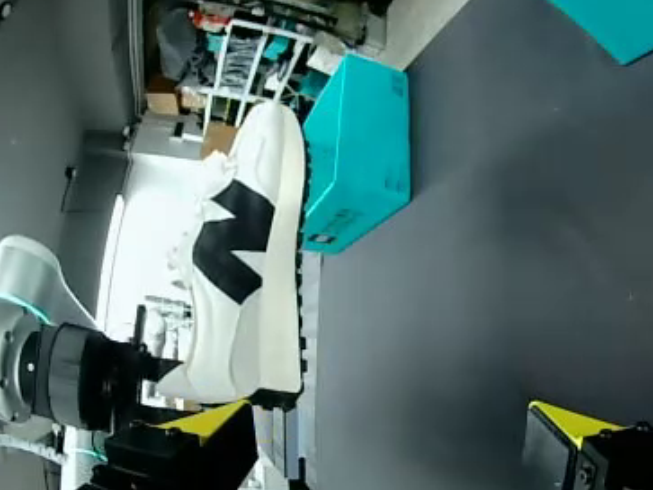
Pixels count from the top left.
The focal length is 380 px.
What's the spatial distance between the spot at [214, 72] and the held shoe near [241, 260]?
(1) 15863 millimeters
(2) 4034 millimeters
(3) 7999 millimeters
2

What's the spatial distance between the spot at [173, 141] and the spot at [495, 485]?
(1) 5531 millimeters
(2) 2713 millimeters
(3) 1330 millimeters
1

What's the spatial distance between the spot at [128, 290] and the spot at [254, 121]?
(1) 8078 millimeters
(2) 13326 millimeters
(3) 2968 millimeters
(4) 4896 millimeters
4

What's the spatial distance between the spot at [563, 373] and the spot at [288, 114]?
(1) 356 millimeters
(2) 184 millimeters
1

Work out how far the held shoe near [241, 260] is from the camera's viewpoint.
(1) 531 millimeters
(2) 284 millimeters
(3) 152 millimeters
2

